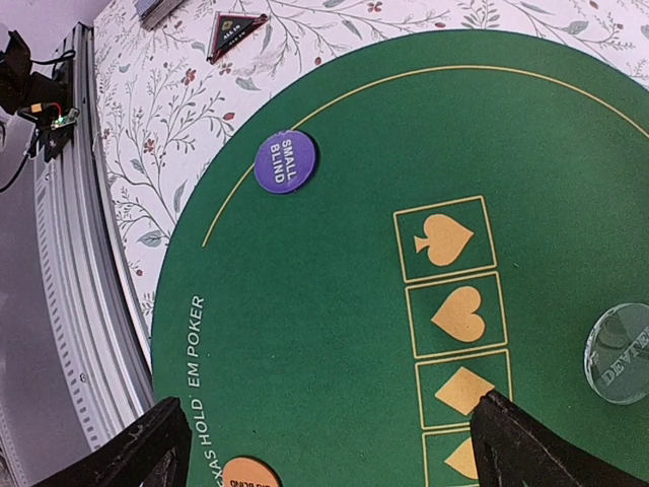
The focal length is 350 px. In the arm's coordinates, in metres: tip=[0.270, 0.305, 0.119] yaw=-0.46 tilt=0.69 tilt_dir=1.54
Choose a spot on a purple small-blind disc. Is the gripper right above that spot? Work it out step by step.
Purple small-blind disc: pixel (285, 159)
Going straight down, the gripper lands at: (389, 359)
Offset right in the image ≈ -0.063 m
Offset up in the image ≈ 0.132 m
Image right, in the arm's axes = (cos(yaw), sin(yaw)) = (cos(-0.46), sin(-0.46)) = (0.896, -0.444)
Image up, in the arm's axes = (-sin(yaw), cos(yaw)) = (0.444, 0.896)
Move = offset right * image right + offset up * image up = -0.063 * (0.896, -0.444) + 0.132 * (0.444, 0.896) = (0.002, 0.146) m
Target = tip + move = (0.270, 0.305) + (0.002, 0.146) = (0.272, 0.451) m
Length of the move = sqrt(0.002^2 + 0.146^2) = 0.146 m
Lined up (within 0.02 m)? 0.146 >= 0.02, so no
